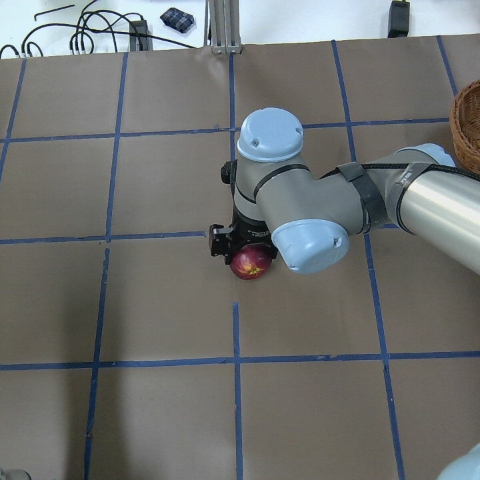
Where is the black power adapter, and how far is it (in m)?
(399, 13), 1.171 m
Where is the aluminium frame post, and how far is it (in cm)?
(222, 27), 99.9 cm
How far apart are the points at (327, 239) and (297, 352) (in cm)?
35.0
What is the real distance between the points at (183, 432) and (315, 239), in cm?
42.8
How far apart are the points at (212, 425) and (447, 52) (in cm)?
92.8
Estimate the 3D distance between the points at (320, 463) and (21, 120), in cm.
90.8
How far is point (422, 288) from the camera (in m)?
0.82
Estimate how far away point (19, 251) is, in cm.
89.7
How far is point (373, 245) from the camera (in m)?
0.86
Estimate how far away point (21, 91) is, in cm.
106.1
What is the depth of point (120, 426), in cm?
75.0
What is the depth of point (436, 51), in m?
1.04
